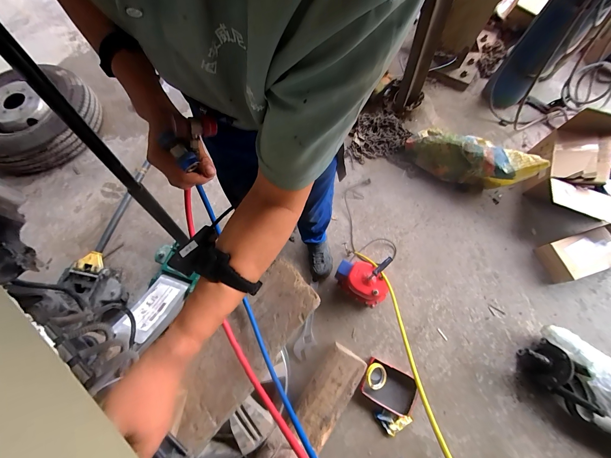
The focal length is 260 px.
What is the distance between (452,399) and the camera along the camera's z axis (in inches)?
42.14

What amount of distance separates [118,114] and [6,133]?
0.51m

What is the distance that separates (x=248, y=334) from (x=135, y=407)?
42.9cm

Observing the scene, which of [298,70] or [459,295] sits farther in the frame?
[459,295]

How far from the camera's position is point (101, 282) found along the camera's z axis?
1.11 m

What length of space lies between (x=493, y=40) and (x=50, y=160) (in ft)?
8.17

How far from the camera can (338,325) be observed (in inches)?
45.64

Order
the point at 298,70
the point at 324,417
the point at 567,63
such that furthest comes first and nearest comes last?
the point at 567,63, the point at 324,417, the point at 298,70

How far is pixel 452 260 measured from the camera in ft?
4.25

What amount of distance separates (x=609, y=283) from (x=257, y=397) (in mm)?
1642

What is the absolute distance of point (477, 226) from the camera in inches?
50.73

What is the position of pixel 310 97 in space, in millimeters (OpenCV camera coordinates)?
(4, -104, 207)

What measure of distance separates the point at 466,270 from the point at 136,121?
6.423 feet

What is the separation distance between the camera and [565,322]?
3.713ft

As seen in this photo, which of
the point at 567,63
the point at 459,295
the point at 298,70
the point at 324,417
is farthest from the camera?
the point at 567,63

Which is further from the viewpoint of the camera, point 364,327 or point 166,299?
point 364,327

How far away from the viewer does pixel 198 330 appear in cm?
29.1

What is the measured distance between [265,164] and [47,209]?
168.9 cm

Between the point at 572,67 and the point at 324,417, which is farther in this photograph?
the point at 572,67

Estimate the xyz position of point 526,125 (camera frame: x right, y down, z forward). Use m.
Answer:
(1.108, -0.521, 1.308)

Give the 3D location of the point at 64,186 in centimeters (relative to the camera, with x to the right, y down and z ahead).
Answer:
(-130.9, -23.2, 141.4)

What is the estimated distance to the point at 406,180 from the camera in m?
1.41

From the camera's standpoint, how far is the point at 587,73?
1295 mm
